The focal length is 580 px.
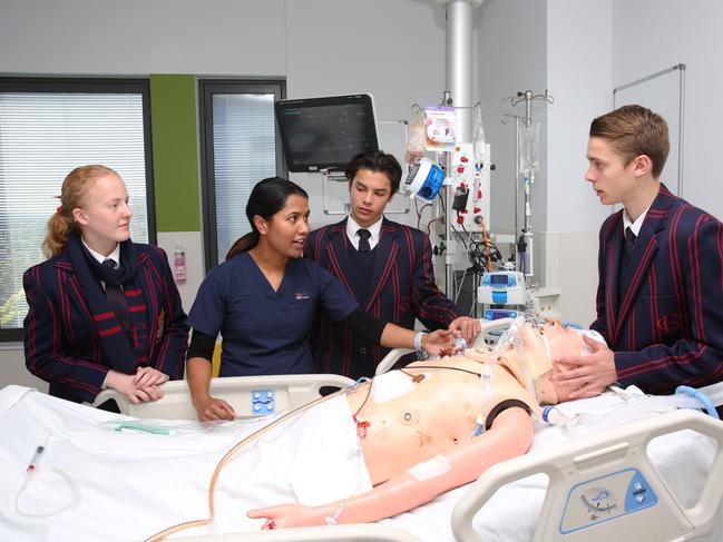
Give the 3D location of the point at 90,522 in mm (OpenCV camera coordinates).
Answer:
(-536, 499, 1146)

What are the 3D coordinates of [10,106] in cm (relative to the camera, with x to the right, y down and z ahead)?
(-254, -119, 419)

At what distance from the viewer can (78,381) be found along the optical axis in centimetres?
177

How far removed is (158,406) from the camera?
183 cm

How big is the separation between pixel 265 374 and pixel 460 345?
0.65 meters

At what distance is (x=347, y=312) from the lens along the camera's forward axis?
6.72 feet

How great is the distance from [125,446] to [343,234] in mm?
1143

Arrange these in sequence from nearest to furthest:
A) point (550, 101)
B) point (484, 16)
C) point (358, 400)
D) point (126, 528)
point (126, 528) < point (358, 400) < point (550, 101) < point (484, 16)

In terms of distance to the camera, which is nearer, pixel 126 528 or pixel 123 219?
pixel 126 528

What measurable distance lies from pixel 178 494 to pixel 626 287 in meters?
1.27

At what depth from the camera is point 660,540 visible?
1.17 meters

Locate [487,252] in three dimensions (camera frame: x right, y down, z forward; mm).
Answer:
(669, -101, 3072)

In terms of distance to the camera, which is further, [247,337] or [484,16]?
[484,16]

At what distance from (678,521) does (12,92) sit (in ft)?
15.4

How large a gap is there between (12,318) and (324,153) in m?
2.97

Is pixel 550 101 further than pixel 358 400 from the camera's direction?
Yes

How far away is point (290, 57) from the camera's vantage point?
4207 mm

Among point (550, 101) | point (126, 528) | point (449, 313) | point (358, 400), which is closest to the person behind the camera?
point (126, 528)

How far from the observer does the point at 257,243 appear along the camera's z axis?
2055mm

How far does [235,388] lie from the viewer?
1.84 metres

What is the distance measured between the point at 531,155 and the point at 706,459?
225 centimetres

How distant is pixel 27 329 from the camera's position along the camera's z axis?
178 cm

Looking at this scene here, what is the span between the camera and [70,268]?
70.9 inches
